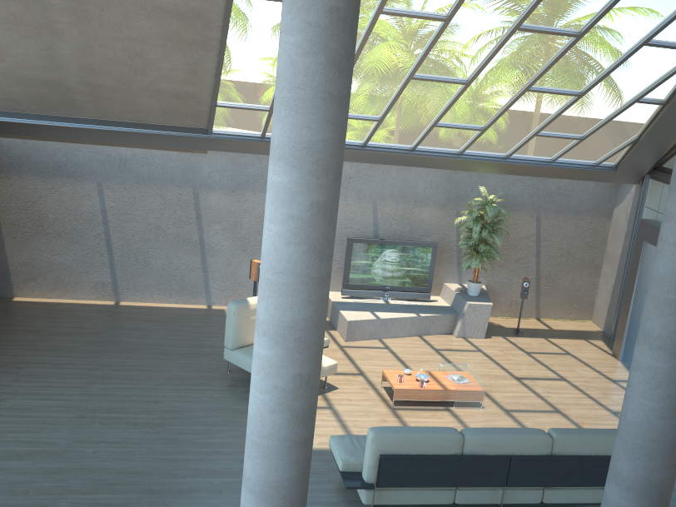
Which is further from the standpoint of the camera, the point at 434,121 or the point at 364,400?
the point at 434,121

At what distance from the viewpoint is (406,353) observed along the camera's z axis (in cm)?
1126

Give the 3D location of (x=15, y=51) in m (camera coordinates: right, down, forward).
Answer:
(-3.75, -2.35, 8.48)

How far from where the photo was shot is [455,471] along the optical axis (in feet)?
21.9

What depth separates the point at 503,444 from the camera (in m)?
6.77

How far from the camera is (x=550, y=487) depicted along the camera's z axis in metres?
7.08

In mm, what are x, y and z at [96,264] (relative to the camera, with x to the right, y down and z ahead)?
(-3952, 177, 11931)

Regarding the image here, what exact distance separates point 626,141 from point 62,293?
9.11 meters

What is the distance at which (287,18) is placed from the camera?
11.6ft

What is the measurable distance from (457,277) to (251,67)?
6069 millimetres

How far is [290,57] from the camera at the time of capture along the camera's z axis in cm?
354

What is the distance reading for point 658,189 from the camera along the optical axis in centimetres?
1191

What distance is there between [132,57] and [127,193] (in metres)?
3.53

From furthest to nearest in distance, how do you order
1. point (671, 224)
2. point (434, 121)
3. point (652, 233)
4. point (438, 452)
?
point (652, 233), point (434, 121), point (438, 452), point (671, 224)

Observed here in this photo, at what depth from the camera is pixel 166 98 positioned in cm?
968

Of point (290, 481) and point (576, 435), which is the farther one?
point (576, 435)

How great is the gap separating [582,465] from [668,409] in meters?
2.77

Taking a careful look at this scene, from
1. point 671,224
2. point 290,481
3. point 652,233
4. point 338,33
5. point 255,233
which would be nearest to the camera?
point 338,33

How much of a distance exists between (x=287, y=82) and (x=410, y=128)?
23.5 ft

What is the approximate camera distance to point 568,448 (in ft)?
22.7

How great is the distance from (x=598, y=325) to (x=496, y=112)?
556 cm

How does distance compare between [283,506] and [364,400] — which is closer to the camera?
[283,506]

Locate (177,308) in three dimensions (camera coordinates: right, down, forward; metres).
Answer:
(-2.66, 0.91, 12.15)
